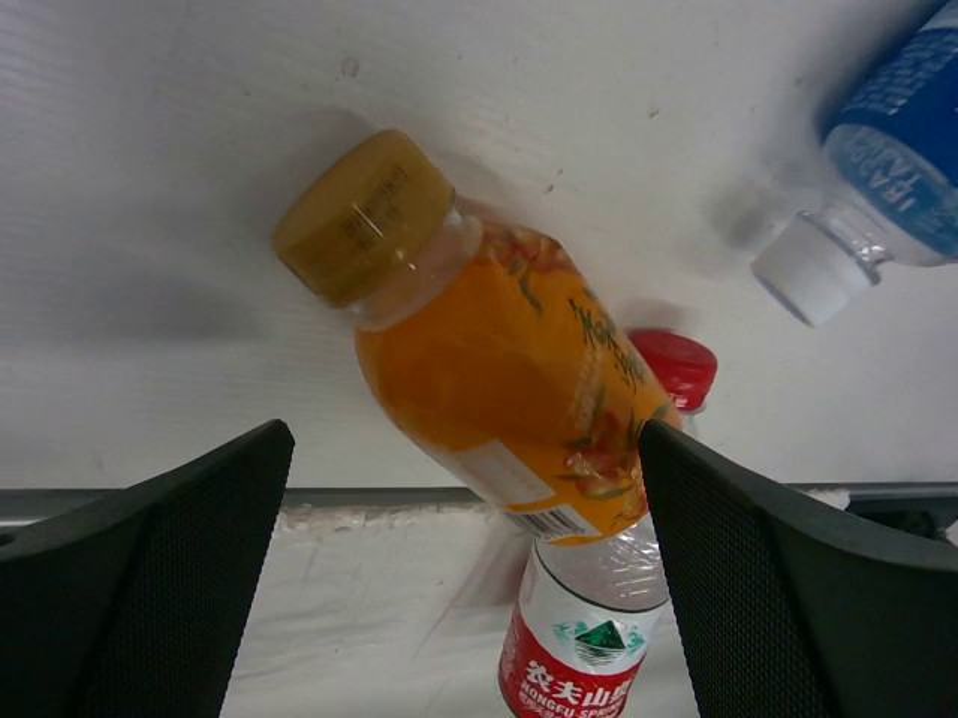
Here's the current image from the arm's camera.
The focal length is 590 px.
Question: Is the blue-labelled bottle at a distance of less than 36 centimeters from the tips of the gripper fingers? Return a boolean.
Answer: true

